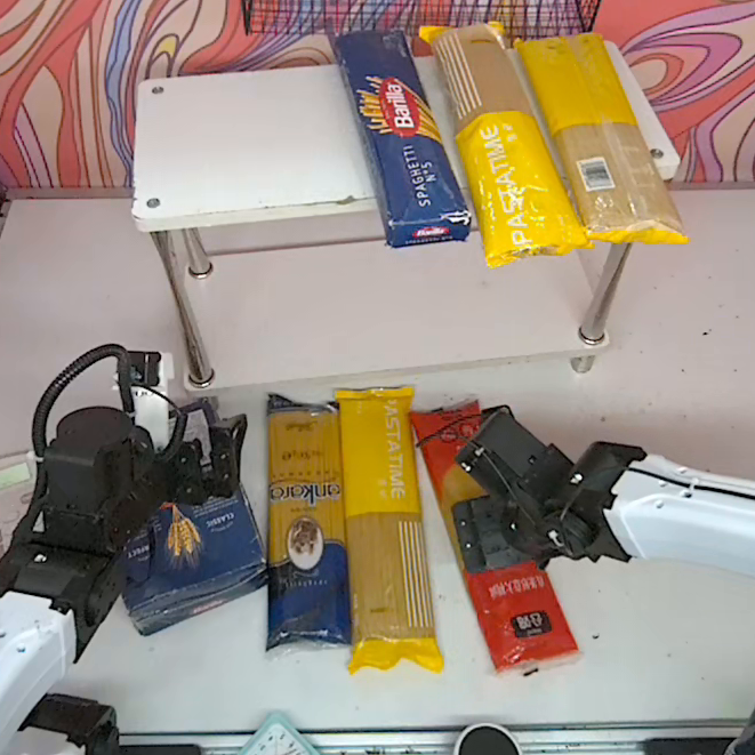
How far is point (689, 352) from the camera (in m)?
1.066
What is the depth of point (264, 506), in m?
0.916
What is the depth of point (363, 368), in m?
0.970
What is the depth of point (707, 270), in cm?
116.0
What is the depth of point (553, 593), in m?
0.856
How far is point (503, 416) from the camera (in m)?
0.712
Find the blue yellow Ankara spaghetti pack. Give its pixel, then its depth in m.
(308, 555), 0.868 m
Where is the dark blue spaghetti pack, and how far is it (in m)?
(420, 186), 0.699 m
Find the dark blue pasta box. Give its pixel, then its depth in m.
(183, 560), 0.818 m
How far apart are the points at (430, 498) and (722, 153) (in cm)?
71.0
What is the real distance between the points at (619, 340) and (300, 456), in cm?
43.5
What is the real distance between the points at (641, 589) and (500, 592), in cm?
15.2
